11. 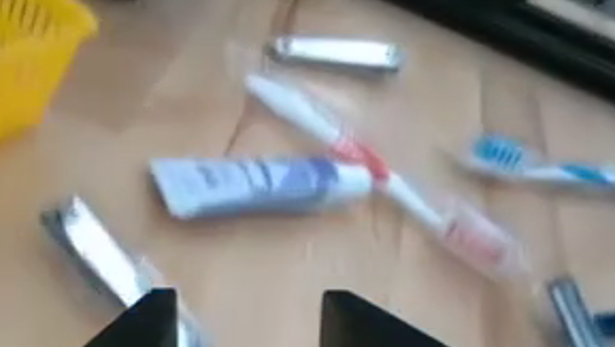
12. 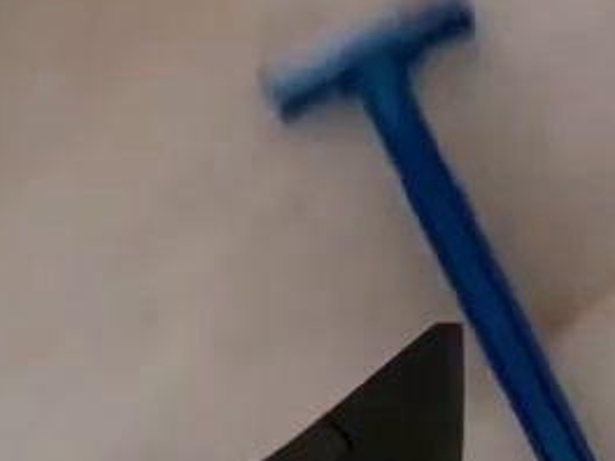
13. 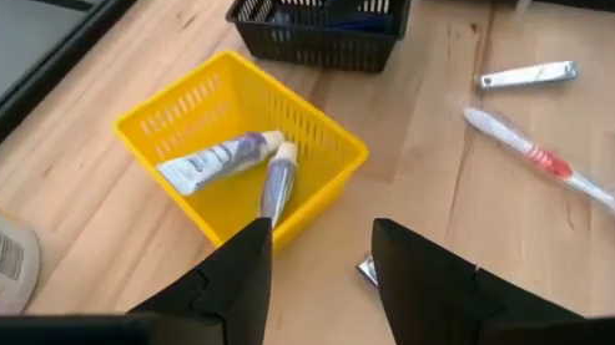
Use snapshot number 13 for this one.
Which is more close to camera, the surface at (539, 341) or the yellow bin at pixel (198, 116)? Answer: surface at (539, 341)
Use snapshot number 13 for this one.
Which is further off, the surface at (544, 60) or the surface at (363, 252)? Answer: surface at (544, 60)
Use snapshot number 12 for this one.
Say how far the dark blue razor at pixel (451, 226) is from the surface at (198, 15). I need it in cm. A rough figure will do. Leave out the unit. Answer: 6
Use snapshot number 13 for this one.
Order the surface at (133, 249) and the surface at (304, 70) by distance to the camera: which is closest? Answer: surface at (133, 249)
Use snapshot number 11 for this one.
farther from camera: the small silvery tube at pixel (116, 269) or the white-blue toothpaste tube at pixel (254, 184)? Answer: white-blue toothpaste tube
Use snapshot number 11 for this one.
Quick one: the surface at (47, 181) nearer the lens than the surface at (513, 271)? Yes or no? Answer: yes
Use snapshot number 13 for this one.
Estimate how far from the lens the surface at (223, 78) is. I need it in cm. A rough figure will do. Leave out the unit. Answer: 33
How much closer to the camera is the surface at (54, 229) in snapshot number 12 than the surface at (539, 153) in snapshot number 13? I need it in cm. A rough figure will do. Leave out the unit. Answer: 15
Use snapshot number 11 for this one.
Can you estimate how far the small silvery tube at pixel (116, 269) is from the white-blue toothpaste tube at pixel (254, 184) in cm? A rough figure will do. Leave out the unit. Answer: 8
